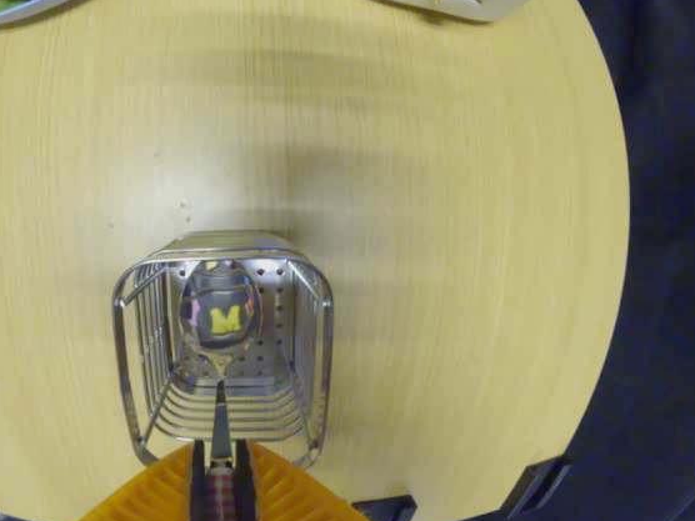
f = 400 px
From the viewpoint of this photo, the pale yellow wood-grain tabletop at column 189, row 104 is 8 in away.
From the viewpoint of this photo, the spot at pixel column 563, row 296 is 12 in away.
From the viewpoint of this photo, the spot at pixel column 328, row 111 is 9 in away.
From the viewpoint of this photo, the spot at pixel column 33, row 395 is 8 in away.
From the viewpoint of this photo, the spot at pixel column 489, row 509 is 13 in away.
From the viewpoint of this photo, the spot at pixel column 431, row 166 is 10 in away.
